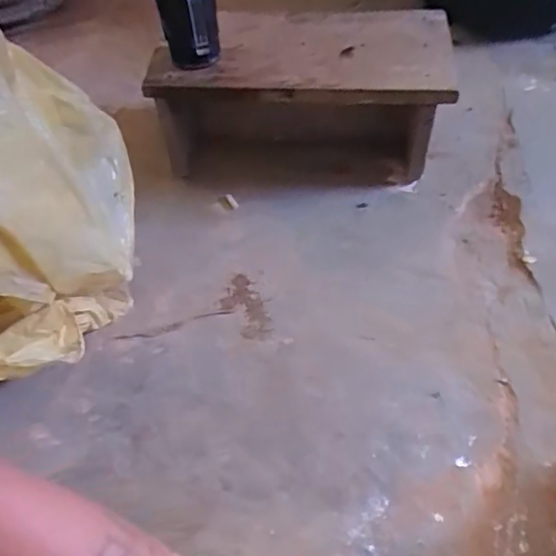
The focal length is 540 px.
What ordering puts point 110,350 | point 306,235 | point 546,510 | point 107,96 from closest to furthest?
point 546,510
point 110,350
point 306,235
point 107,96

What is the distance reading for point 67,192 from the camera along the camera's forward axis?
22.29 inches

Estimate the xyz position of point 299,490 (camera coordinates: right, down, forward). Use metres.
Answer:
(0.020, 0.199, 0.511)

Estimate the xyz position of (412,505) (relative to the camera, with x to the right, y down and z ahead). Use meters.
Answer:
(0.125, 0.211, 0.501)

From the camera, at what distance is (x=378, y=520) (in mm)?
494

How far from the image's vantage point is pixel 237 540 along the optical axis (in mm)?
491

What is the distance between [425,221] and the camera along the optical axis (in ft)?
2.348

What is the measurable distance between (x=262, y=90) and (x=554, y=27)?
1.953ft

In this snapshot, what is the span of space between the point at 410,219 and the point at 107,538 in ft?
1.802

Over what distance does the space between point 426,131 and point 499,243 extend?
0.565 feet

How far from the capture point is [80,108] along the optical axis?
1.993 ft

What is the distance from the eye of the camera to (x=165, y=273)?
69.5 centimetres

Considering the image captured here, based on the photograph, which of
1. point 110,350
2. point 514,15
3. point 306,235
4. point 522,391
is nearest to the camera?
point 522,391

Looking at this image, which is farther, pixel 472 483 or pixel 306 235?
pixel 306 235

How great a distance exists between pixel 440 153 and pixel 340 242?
23.0 centimetres

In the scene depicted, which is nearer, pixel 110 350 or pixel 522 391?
pixel 522 391

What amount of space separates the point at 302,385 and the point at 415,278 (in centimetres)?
20.2

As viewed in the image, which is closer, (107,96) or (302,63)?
(302,63)

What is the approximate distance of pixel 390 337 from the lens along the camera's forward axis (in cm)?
61.2

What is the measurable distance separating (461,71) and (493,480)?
65.7cm

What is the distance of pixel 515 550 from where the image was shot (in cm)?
46.9

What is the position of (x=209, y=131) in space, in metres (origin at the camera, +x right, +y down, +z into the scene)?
(-0.100, -0.215, 0.795)

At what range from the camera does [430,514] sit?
49.6 cm
